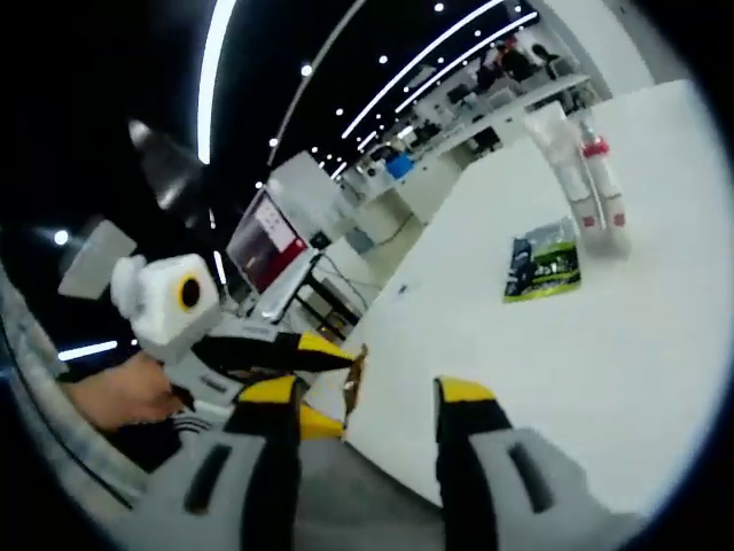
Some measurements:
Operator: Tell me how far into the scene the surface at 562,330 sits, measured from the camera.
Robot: 0.186 m, roughly.
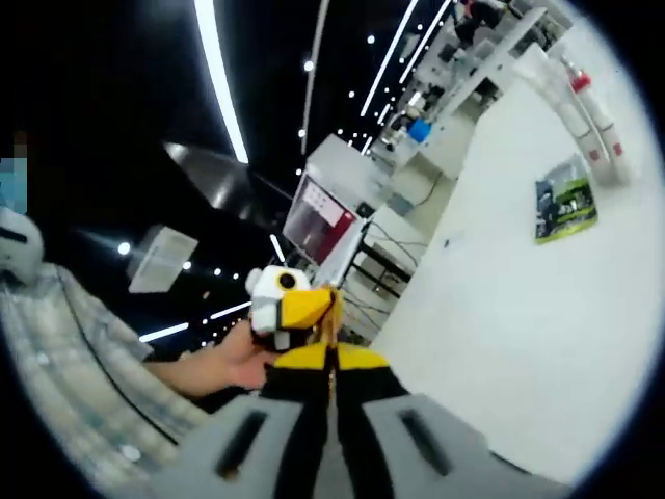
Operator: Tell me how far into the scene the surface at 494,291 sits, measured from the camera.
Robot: 0.249 m, roughly.
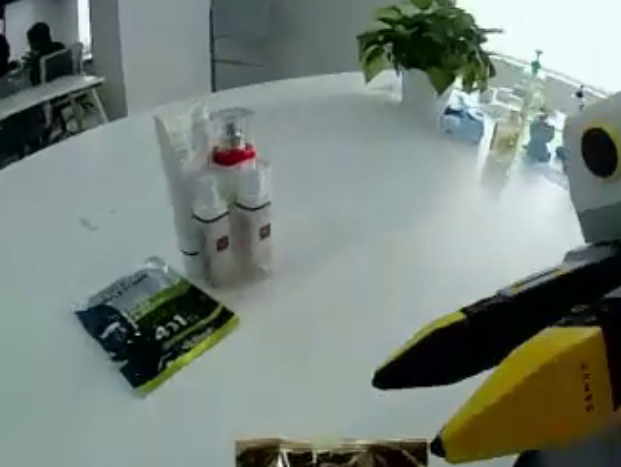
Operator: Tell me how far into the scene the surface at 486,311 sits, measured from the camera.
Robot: 0.156 m, roughly.
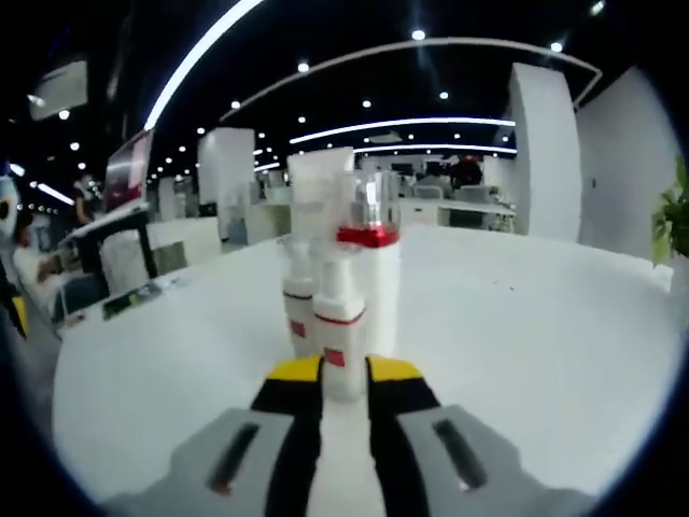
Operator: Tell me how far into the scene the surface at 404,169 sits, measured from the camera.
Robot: 5.111 m, roughly.
